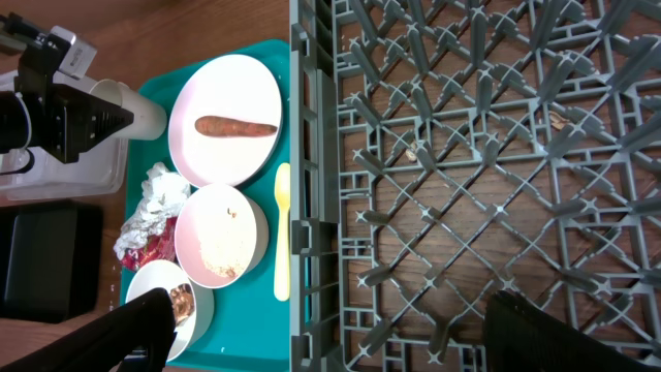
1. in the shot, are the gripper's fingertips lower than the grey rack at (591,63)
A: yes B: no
A: yes
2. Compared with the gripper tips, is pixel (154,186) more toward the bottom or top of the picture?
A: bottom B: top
B: top
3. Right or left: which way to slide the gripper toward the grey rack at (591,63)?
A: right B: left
A: right
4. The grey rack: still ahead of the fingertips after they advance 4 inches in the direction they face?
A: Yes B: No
A: Yes
